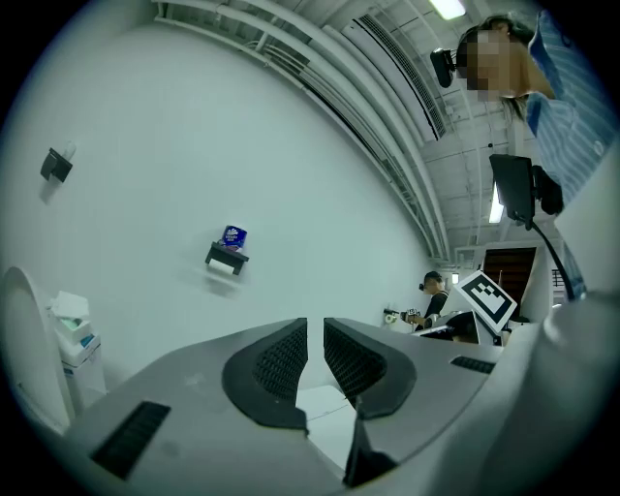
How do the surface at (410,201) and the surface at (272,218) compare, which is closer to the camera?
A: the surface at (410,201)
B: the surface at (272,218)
B
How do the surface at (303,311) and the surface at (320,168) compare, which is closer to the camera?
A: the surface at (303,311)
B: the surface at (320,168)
A
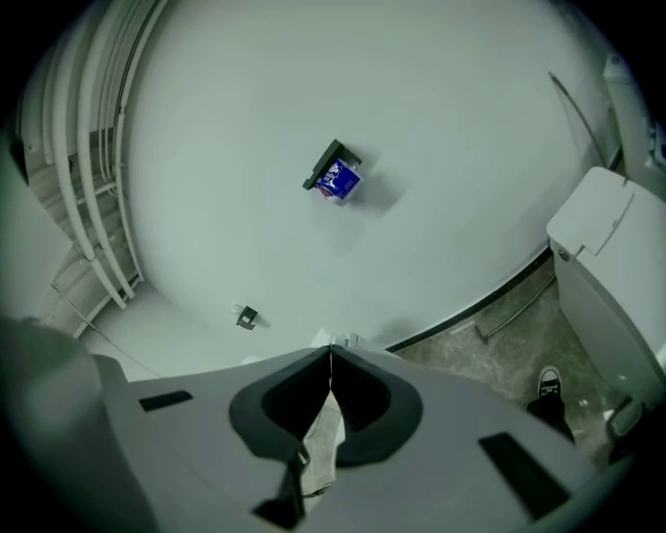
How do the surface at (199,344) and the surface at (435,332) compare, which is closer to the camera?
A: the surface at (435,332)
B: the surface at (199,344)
A
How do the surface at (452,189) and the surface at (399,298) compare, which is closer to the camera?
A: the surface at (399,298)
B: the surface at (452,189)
B
